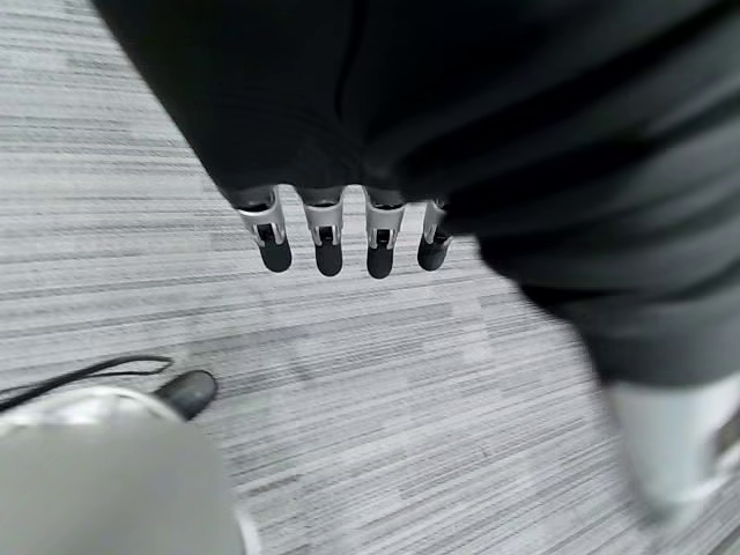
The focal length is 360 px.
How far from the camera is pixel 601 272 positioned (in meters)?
0.08

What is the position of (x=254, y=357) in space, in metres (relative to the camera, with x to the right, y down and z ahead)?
(-0.203, 0.094, 0.607)

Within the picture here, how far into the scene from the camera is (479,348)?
83.6cm

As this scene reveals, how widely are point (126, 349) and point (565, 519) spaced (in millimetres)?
1047

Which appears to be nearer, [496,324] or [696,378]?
[696,378]

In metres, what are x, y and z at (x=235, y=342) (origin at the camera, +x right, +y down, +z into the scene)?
(-0.232, 0.067, 0.596)

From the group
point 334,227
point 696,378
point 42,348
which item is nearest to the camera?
point 696,378

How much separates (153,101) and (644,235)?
0.74 meters

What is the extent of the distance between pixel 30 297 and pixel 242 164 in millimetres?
592

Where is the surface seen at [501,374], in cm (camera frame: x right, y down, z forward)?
(30.3, 17.2, 85.9)

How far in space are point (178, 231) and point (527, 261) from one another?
2.005 ft

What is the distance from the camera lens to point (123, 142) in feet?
1.84

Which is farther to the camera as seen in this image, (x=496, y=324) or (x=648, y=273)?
(x=496, y=324)

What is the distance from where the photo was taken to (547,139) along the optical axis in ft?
0.20

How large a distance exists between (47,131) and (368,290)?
0.56m

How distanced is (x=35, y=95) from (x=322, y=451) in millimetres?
711

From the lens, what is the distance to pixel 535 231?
0.272ft

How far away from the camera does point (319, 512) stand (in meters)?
0.63

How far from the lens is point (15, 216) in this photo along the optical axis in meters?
0.49

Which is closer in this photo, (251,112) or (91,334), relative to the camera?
(251,112)

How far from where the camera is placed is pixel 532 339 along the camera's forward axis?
92.4 cm

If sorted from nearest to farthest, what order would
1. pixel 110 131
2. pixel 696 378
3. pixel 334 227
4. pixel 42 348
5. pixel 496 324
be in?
pixel 696 378 < pixel 334 227 < pixel 42 348 < pixel 110 131 < pixel 496 324

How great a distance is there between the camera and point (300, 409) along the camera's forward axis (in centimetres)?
63.2
